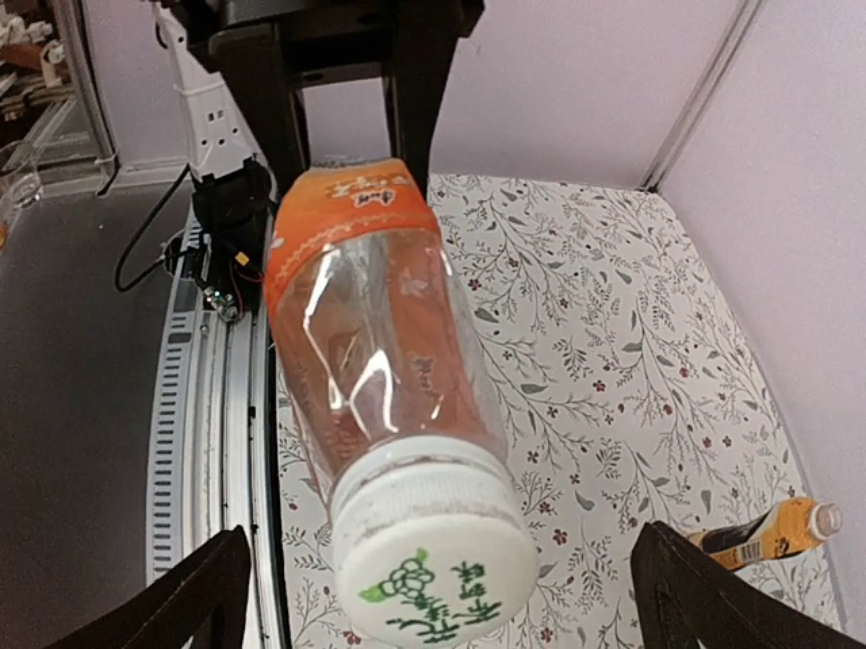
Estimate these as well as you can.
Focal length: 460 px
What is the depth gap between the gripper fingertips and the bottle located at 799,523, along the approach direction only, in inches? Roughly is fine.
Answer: 4 in
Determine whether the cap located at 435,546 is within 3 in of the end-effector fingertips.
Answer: yes
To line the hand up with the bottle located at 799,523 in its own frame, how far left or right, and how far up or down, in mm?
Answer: 301 mm to the right; 181 mm down
